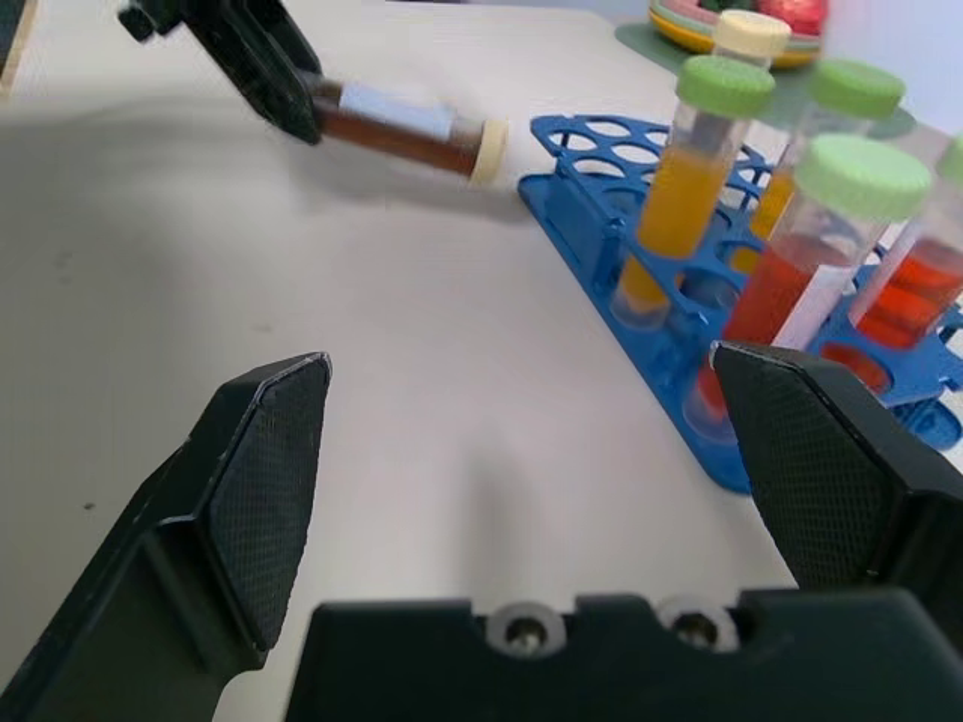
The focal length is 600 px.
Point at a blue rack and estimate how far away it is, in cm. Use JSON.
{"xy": [587, 203], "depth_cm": 28.3}
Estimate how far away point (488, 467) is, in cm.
20.6
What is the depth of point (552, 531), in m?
0.190
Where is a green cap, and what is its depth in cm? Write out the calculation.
Position in the image: (719, 86)
Edges: (681, 76), (770, 98)
Size in pixels = √((770 − 681)² + (98 − 76)²) = 92 px
Real size ≈ 3.1 cm
Depth = focal length × real size / size in pixels = 600 × 3.1 / 92 = 20.2 cm
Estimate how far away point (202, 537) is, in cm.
6.0
